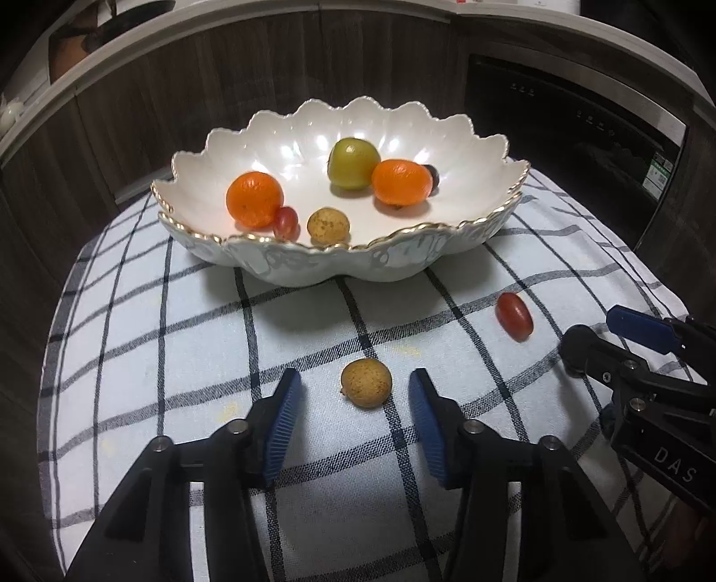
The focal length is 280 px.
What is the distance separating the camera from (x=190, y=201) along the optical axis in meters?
0.17

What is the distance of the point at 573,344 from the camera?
0.12 meters

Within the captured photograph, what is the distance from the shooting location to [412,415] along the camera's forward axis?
119mm

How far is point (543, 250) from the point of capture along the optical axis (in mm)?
184

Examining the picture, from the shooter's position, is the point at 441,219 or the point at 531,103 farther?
the point at 531,103

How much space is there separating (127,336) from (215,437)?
0.14 metres

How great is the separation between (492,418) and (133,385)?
0.20 m

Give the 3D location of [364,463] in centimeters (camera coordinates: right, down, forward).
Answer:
(0.4, 6.8, 10.5)

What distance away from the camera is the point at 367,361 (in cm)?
11.9

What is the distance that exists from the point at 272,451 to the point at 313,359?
0.07 metres

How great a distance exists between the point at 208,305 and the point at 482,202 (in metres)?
0.20

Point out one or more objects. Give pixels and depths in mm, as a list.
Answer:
- white scalloped bowl [403, 255]: 108 mm
- red grape [515, 316]: 137 mm
- loose tan longan [366, 382]: 112 mm

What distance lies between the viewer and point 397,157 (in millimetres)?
261

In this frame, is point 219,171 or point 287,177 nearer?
point 219,171

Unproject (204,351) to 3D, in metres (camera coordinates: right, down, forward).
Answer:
(-0.087, 0.027, 0.140)

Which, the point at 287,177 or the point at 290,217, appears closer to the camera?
the point at 290,217

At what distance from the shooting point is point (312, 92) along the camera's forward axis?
49.4cm

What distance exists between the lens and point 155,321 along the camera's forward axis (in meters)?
0.15
